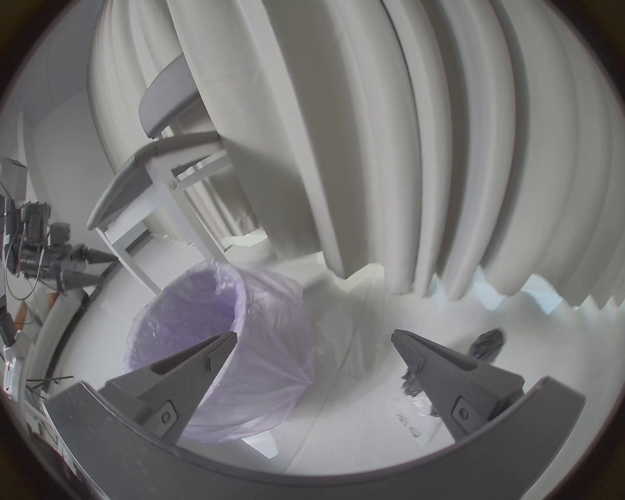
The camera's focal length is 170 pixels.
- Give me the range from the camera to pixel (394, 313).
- 0.343 meters
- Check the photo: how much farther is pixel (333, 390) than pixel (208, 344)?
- 0.196 meters
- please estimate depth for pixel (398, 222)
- 0.248 meters
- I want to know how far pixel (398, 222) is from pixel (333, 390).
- 0.324 meters
